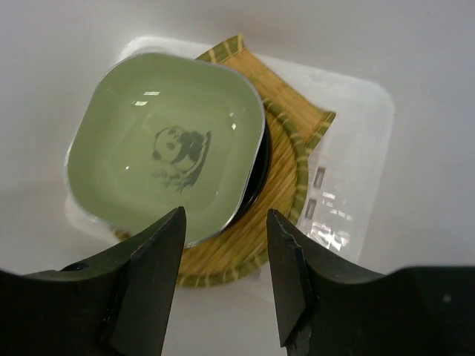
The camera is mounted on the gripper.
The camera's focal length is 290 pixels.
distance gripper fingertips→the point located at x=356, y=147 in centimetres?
I'd put it at 18.2 centimetres.
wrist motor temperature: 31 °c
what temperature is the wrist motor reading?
the wrist motor is at 31 °c.
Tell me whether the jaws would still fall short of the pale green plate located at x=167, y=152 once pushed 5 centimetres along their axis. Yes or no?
yes
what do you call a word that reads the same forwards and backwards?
a palindrome
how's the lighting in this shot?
it's fairly dim, with a few small bright reflections on the shiny surfaces.
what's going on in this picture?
a pale green plate with a panda design rests on a woven mat and a whitish tray-like item, with two dark gripper fingers at the bottom of the view.
